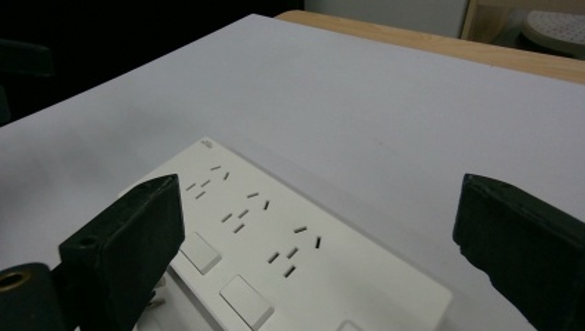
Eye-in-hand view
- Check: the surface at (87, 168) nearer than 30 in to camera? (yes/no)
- yes
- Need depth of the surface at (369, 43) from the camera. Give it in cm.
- Approximately 39.6 cm.
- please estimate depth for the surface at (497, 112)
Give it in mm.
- Around 265 mm.
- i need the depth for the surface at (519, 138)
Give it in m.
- 0.240 m or so.
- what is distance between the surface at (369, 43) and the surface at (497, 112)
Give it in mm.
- They're about 192 mm apart.
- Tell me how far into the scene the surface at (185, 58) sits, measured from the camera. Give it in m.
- 0.444 m.
